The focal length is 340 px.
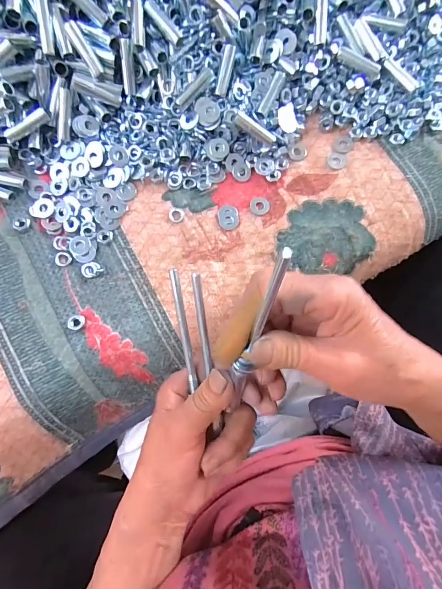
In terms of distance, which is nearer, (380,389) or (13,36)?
(380,389)

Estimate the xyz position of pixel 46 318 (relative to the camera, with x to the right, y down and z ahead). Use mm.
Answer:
(-152, 21, 298)

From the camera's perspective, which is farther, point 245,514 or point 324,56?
point 324,56

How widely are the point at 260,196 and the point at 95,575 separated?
335 millimetres

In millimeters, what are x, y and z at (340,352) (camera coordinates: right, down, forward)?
(67, 33, 192)

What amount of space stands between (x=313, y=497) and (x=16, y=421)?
0.242 m

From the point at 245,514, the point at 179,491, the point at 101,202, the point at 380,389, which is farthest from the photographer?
the point at 101,202

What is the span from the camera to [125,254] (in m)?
0.317

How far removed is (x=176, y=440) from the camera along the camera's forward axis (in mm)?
228

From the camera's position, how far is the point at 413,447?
0.329 meters

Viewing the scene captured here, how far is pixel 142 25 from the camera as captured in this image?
29.2cm

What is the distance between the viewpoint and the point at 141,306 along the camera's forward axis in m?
0.306

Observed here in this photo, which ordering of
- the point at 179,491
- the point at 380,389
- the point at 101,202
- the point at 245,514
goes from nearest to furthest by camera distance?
the point at 380,389 → the point at 179,491 → the point at 245,514 → the point at 101,202

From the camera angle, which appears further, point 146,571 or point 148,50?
point 148,50

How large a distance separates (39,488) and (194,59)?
1.372 feet

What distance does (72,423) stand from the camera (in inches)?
12.26

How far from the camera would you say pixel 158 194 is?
0.329 m

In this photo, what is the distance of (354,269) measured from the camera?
33.8 centimetres

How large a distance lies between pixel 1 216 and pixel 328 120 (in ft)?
1.065

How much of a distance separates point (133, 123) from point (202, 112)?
67 millimetres

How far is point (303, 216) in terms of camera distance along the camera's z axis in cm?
33.0

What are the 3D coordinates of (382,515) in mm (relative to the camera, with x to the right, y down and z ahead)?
(98, 134, 208)

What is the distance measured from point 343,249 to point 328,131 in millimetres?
123
